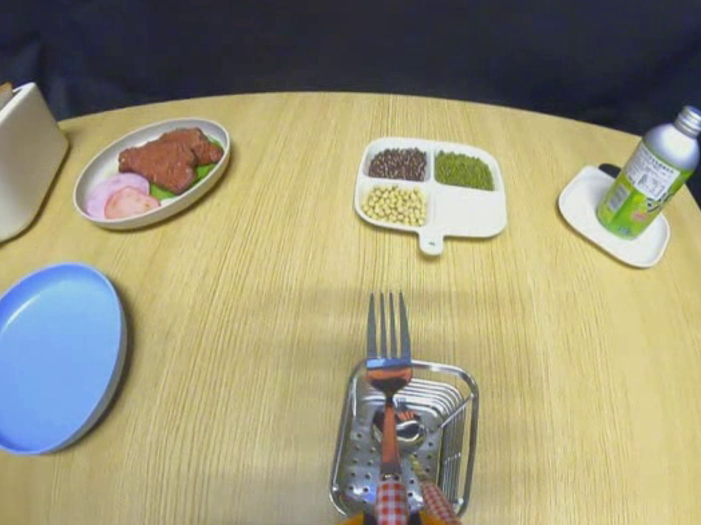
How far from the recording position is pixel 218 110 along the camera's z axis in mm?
615

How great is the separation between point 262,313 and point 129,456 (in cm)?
18.3

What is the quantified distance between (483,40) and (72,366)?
27.60 inches

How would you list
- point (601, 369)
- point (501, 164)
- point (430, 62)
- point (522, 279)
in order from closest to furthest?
point (601, 369)
point (522, 279)
point (501, 164)
point (430, 62)

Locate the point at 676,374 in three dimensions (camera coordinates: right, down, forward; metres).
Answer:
(0.304, 0.106, 0.315)

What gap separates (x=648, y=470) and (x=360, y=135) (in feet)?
1.733

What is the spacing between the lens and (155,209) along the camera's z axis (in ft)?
1.419

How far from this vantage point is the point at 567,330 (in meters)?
0.349

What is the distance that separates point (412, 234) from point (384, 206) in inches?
1.72

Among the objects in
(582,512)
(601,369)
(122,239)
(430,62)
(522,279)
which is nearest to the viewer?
(582,512)

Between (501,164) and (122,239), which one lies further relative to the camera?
(501,164)

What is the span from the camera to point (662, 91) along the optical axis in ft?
1.759

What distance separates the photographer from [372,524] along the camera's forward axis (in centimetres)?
11.3

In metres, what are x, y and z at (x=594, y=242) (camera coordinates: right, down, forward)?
(0.250, -0.034, 0.406)

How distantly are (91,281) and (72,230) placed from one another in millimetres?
132

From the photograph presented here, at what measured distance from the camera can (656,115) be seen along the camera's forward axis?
58.1cm

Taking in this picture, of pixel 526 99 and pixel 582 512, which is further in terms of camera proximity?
pixel 526 99

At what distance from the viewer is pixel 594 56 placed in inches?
20.88

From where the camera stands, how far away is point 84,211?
0.456 m

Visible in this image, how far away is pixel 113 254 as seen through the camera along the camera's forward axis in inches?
17.01

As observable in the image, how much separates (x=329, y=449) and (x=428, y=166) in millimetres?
349

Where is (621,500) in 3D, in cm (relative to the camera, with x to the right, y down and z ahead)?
(21.3, 20.6, 24.5)

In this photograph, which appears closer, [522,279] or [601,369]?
[601,369]
